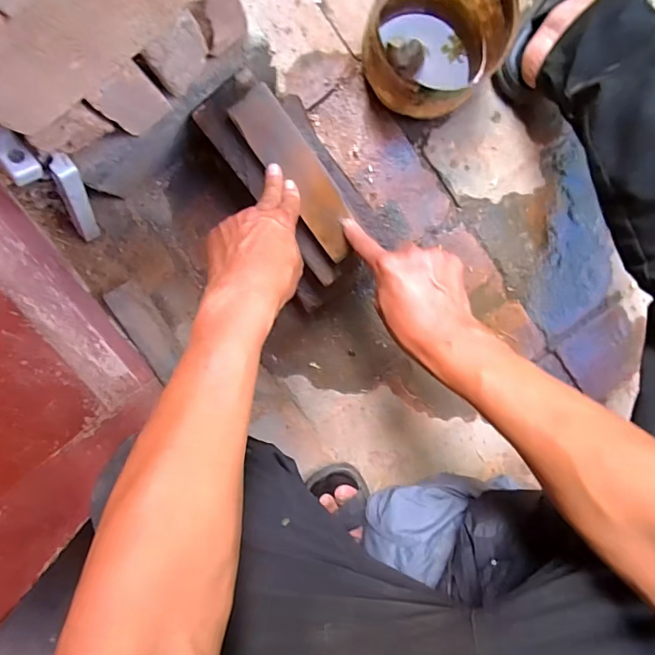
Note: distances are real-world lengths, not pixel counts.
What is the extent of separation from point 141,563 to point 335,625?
168mm

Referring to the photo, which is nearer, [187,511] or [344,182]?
[187,511]

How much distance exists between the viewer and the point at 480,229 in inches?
25.04

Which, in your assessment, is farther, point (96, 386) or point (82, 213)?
point (96, 386)

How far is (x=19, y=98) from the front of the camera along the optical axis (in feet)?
1.12

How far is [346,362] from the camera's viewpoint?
65.7cm

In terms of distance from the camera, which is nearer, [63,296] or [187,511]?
[187,511]

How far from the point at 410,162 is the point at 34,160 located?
43.1cm

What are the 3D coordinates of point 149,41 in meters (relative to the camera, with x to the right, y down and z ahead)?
(-0.144, -0.231, 0.373)

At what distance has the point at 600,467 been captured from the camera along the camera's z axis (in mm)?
305

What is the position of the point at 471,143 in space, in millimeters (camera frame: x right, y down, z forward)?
(192, -245, 616)

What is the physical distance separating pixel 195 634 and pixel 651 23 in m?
0.66

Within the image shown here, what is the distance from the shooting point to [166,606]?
0.24m

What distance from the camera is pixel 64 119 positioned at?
386mm

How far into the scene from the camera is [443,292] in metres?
0.41

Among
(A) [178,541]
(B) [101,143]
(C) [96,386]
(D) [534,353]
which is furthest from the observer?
(D) [534,353]

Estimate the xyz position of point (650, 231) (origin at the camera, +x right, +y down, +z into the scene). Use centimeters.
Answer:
(30.8, -9.2, 44.0)

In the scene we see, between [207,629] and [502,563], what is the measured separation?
32.7 centimetres

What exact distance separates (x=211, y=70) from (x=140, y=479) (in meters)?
0.41

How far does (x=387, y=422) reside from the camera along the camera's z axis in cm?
67.7

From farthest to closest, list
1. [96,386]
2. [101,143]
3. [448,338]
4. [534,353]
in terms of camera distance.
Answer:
1. [534,353]
2. [96,386]
3. [101,143]
4. [448,338]

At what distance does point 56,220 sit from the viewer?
60.7cm

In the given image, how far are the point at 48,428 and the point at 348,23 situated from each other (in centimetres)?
59.4
